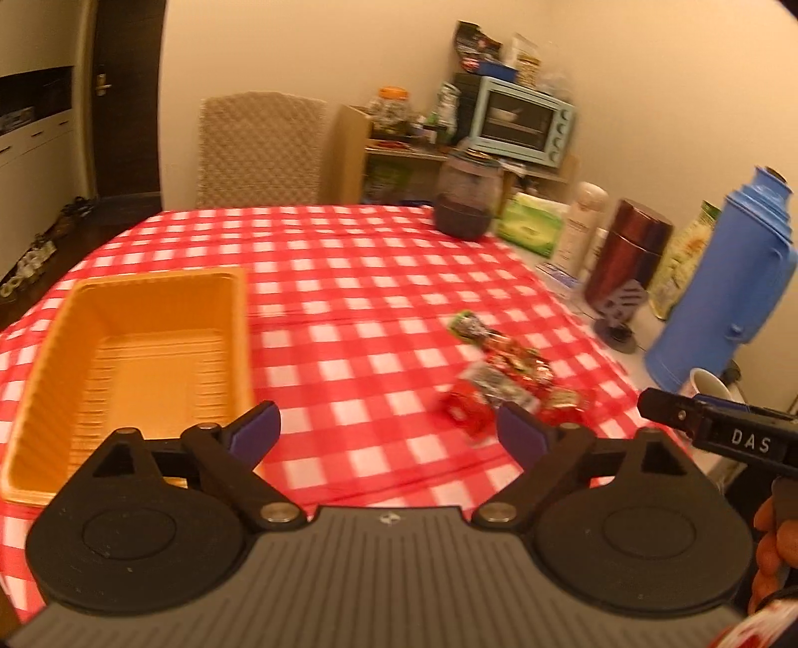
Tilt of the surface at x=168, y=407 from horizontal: 1°
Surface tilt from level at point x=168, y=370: 0°
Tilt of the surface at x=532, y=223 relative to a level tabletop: 64°
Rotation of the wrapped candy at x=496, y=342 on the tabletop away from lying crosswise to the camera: 24°
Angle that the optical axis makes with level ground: 37°
